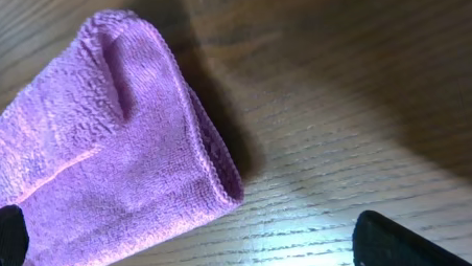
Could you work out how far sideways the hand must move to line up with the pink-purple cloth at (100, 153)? 0.048 meters to the left
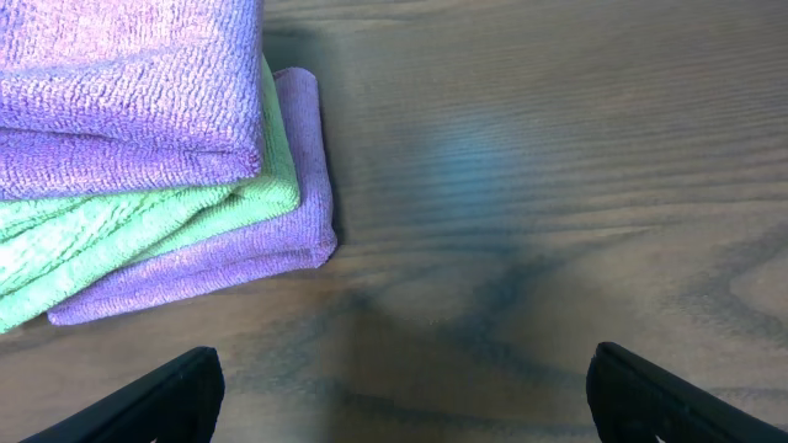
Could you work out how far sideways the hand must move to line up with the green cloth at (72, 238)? 0.128 meters to the left
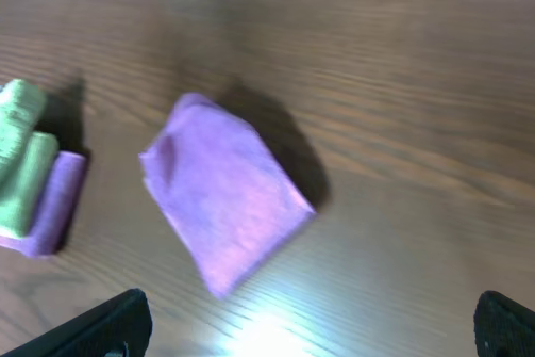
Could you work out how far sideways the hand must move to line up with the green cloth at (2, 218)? 0.306 meters to the left
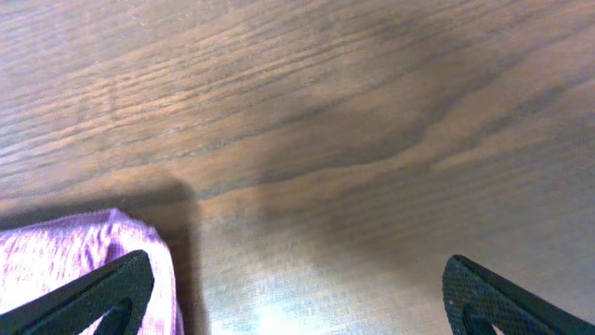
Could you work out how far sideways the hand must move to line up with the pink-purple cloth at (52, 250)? 0.139 meters to the left
